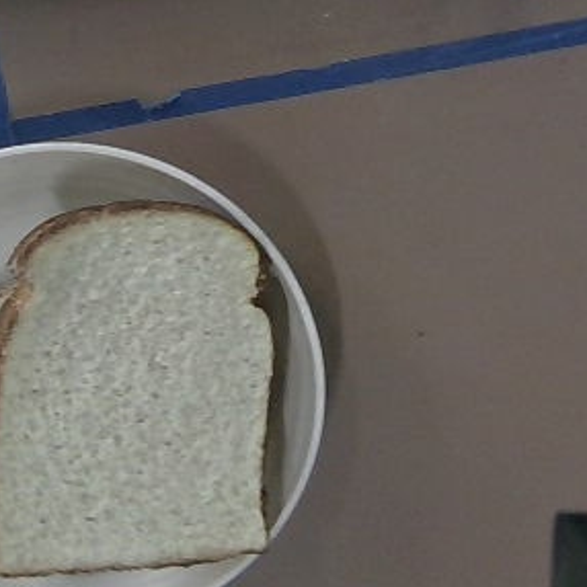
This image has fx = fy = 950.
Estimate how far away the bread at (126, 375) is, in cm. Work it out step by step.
Actual span ≈ 13.2 cm
Edge pixels: (120, 567), (133, 204)
Apparent span = √((133 − 120)² + (567 − 204)²) = 363 px
Depth = focal length × actual span ÷ apparent span = 950 × 13.2 ÷ 363 = 34.5 cm
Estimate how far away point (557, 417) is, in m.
0.39
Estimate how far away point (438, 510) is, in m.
0.40
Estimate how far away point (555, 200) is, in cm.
37.4
